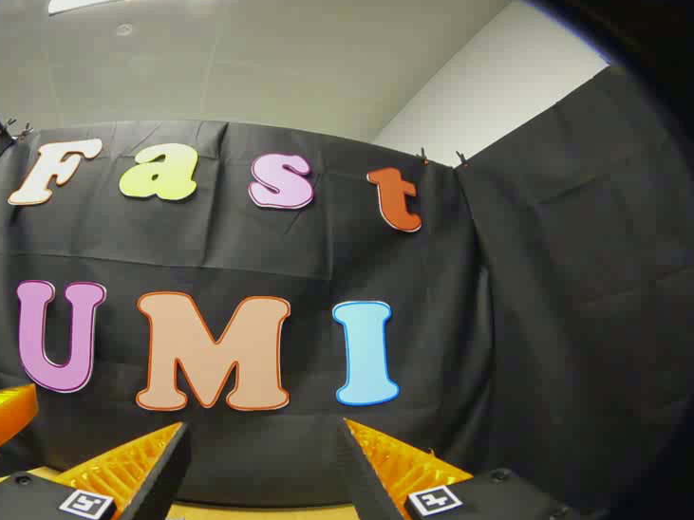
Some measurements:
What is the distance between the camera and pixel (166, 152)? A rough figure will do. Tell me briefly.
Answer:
Looking through the camera, pixel (166, 152) is about 32 in away.
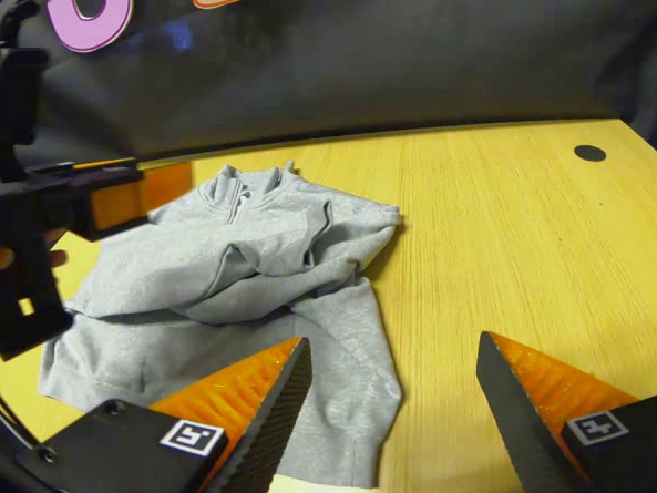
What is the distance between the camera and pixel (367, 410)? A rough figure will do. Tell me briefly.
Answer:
Looking through the camera, pixel (367, 410) is about 10 in away.
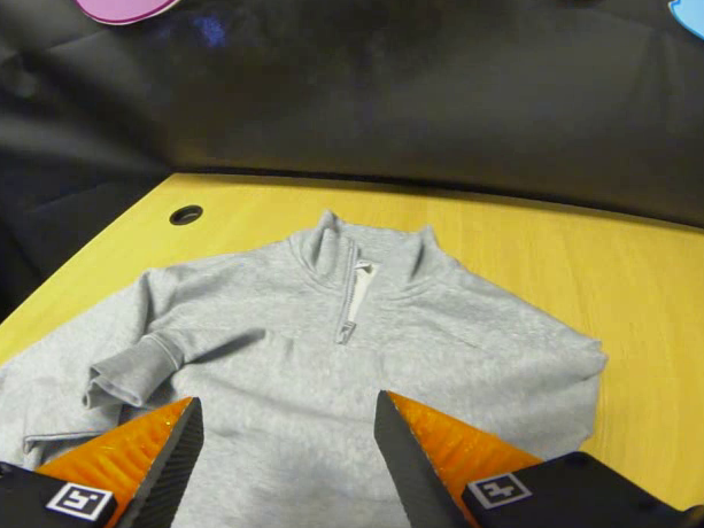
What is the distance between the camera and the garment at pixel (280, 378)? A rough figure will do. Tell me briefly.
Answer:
Looking through the camera, the garment at pixel (280, 378) is about 11 in away.
